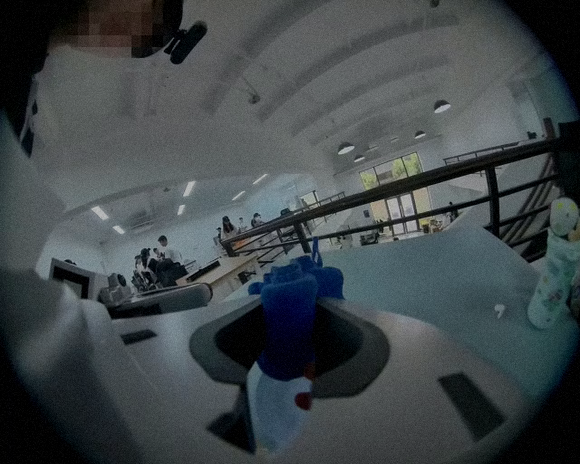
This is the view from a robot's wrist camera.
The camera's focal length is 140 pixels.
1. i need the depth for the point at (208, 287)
I'd say 0.4 feet.
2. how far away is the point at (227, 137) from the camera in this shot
The camera is 8.7 feet from the point at (227, 137).
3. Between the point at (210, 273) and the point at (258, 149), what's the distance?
Somewhere around 10.7 feet.
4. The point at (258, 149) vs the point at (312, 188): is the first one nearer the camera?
yes
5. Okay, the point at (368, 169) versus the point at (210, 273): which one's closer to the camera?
Closer: the point at (210, 273)
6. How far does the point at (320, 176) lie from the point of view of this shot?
19.0 feet or so.
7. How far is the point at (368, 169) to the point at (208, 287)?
It's about 25.7 feet.
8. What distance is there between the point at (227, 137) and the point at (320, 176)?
It's about 13.9 feet.
